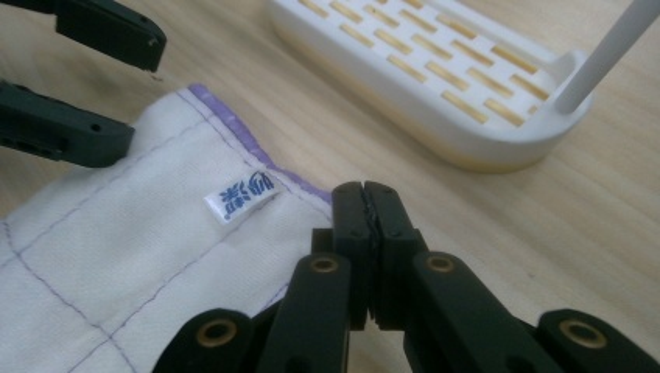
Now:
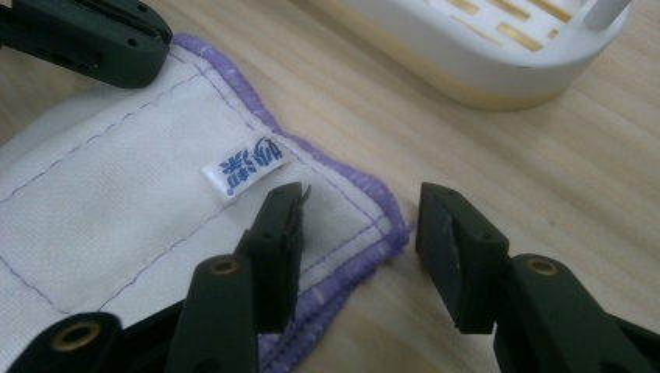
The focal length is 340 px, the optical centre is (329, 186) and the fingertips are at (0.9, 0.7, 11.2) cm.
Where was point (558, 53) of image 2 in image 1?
[533, 130]
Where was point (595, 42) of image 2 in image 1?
[563, 124]
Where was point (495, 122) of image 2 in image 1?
[483, 182]
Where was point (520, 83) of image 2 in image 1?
[502, 153]
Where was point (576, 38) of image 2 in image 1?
[548, 118]
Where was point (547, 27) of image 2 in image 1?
[527, 103]
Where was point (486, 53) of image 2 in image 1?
[470, 129]
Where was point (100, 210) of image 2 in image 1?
[125, 239]
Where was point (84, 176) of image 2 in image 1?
[110, 211]
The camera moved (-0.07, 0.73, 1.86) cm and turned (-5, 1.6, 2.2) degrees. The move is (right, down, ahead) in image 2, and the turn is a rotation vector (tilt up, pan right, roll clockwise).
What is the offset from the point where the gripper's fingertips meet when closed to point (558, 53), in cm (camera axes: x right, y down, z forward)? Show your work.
Match in image 1: (533, 130)
Lens distortion: small
With the camera's turn undone = (533, 130) rotated by (5, -1.6, -2.2) degrees = (521, 92)
Parallax in y = 92 - 53 = 39 px
Pixels from centre = 92 - 186 = -94 px
Depth = (focal length * move down - pixels from centre * move ahead) / parallax = (340 * 0.73 - (-94) * 1.86) / 39 = (248.2 - (-174.84)) / 39 = 423.04 / 39 = 10.8 cm
Right of the camera = (x - centre x) * depth / focal length = (558 - 329) * 10.8 / 340 = 7.3 cm
Down from the camera = (y - centre y) * depth / focal length = (53 - 186) * 10.8 / 340 = -4.2 cm
From the fingertips = (right, down, depth) - fingertips = (7.3, -4.2, 10.8) - (0.9, 0.7, 11.2) = (6.4, -4.9, -0.4) cm
Is that point where the fingertips would close? no
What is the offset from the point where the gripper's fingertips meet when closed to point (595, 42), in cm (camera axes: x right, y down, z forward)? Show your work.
Match in image 1: (563, 124)
Lens distortion: small
With the camera's turn undone = (563, 124) rotated by (5, -1.6, -2.2) degrees = (551, 85)
Parallax in x = 551 - 595 = -44 px
Pixels from centre = 551 - 329 = 222 px
Depth = (focal length * move right - pixels from centre * move ahead) / parallax = (340 * (-0.07) - 222 * 1.86) / (-44) = (-23.8 - 412.92) / (-44) = -436.72 / (-44) = 9.9 cm
Right of the camera: about 7.9 cm
Down from the camera: about -4.3 cm
From the fingertips = (right, down, depth) - fingertips = (7.9, -4.3, 9.9) - (0.9, 0.7, 11.2) = (7.0, -5.0, -1.3) cm
Is that point where the fingertips would close? no
